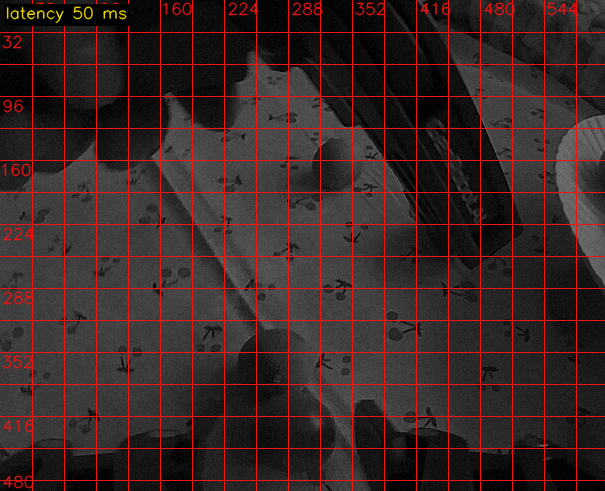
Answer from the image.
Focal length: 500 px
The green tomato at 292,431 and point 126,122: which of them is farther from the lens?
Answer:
green tomato at 292,431
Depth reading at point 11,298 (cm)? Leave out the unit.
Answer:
20.0
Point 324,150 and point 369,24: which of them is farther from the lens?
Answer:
point 324,150
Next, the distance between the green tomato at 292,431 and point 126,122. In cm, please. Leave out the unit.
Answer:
10.4
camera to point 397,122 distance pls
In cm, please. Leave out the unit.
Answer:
9.9
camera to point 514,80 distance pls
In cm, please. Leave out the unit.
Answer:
34.4
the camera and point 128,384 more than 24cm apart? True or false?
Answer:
false
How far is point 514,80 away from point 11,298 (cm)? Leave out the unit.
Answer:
36.0
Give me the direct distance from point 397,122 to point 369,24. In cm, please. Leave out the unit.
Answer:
2.2
